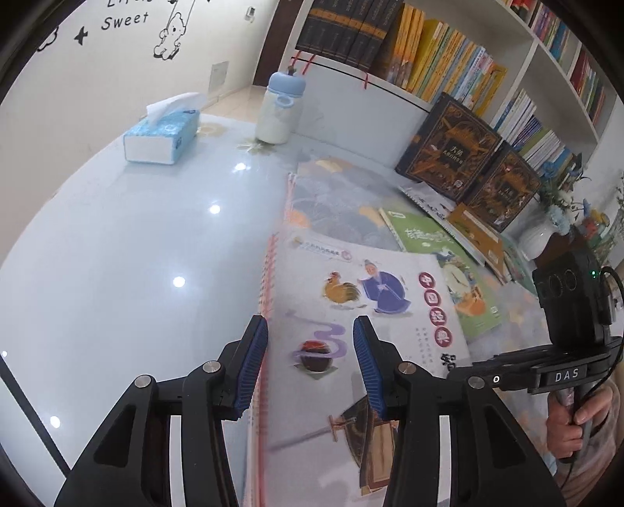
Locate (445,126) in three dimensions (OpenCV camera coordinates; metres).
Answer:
(0.296, -0.295, 0.405)

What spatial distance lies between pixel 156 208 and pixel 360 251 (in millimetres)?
230

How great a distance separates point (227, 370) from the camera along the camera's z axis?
0.075 m

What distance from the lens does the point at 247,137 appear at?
40.7 centimetres

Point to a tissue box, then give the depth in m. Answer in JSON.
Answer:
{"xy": [160, 132], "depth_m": 0.250}

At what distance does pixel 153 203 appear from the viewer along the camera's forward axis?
237mm

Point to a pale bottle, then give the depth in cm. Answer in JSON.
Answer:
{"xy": [279, 113], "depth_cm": 35.5}

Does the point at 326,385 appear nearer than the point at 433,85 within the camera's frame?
Yes

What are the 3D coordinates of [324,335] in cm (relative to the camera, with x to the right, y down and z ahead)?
(0.9, 4.6, 14.3)

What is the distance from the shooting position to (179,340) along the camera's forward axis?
16.1 centimetres

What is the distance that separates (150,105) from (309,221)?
0.969 feet

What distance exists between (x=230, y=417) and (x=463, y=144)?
62.1cm

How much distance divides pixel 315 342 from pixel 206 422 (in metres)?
0.092

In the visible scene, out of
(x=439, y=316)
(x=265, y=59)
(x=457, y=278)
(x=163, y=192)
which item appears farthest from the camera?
(x=265, y=59)

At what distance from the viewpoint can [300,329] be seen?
0.456 feet

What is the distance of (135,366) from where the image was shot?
134mm

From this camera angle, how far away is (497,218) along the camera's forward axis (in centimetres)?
55.4

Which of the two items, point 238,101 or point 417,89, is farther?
point 238,101

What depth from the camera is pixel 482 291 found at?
0.315m
